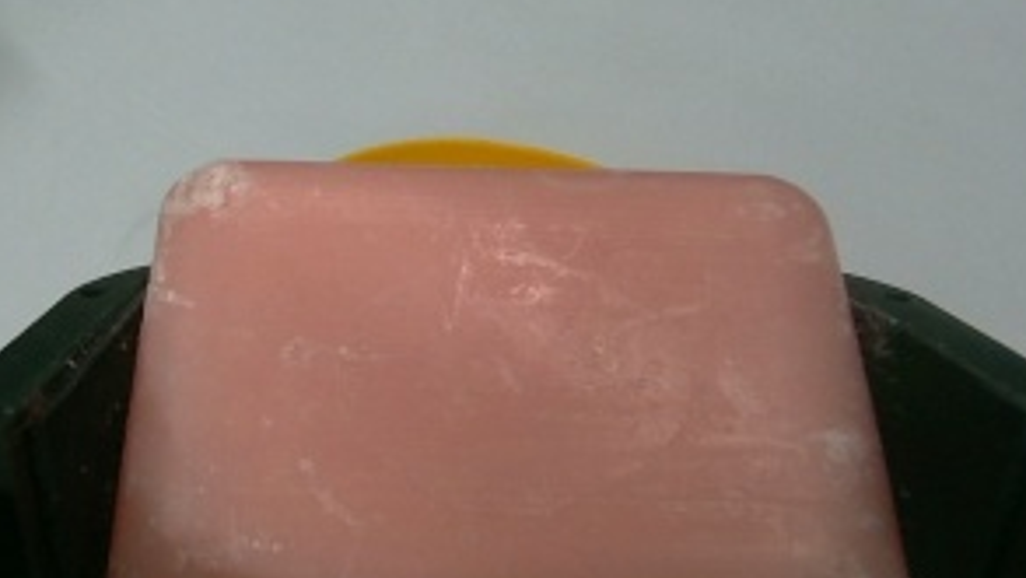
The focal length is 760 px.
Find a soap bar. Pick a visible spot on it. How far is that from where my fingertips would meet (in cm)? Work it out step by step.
Where the fingertips would meet: pixel (479, 324), depth ~ 11.2 cm
Soap bar: pixel (505, 436), depth ~ 7.3 cm
Ahead = object depth - fingertip depth = 7.3 - 11.2 = -3.9 cm
Right of the fingertips ~ 0.0 cm
Down from the fingertips ~ 0.8 cm
Straight-line distance = sqrt(ahead**2 + right**2 + down**2) = sqrt((-3.9)**2 + 0.0**2 + 0.8**2) = 4.0 cm
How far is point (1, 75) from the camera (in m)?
0.326
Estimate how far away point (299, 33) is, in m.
0.307
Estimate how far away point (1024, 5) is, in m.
0.256
